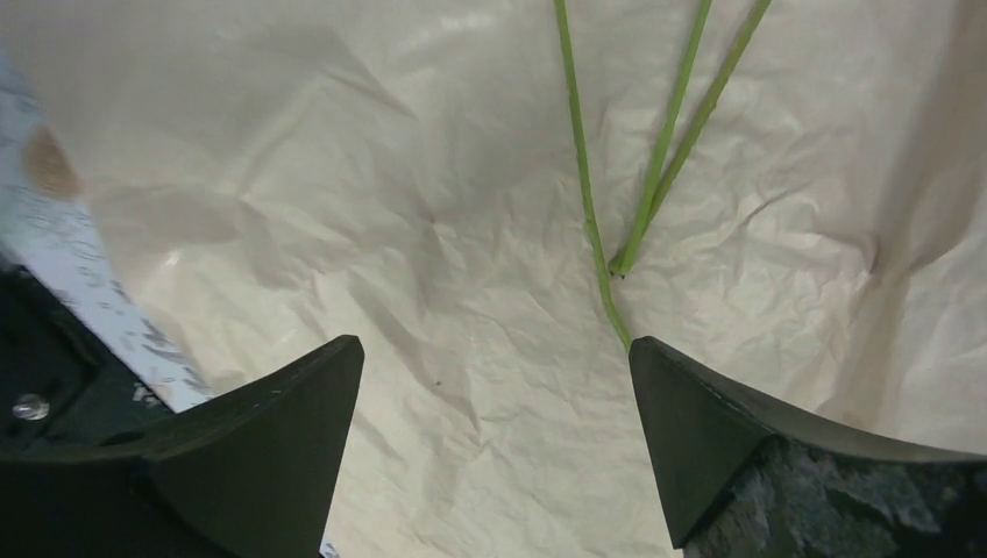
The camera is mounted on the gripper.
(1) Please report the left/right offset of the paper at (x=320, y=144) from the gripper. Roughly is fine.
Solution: left: 86 mm
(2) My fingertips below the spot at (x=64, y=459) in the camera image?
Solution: no
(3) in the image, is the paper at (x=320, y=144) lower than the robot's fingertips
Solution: no
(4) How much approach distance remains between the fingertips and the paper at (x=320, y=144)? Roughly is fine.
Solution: around 127 mm
